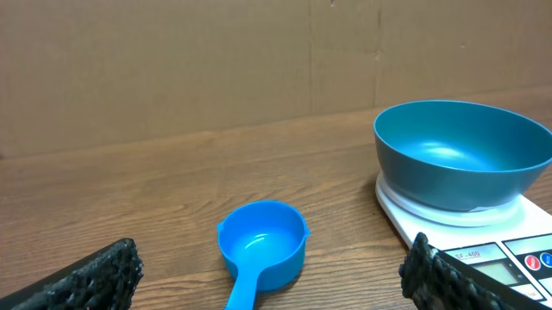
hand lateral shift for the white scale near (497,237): Right: 8.5 inches
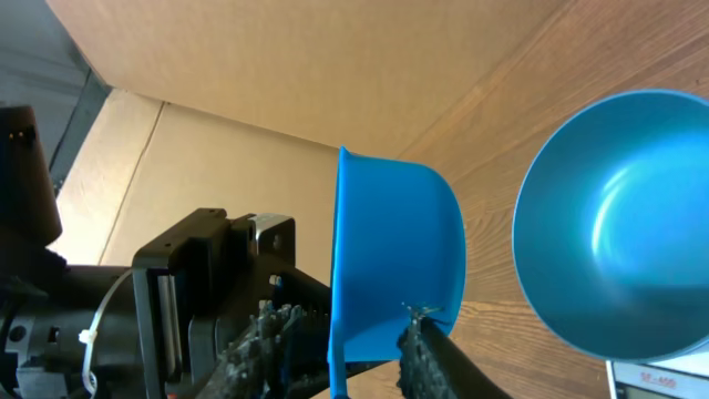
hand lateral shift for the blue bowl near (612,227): Right: 8.2 inches
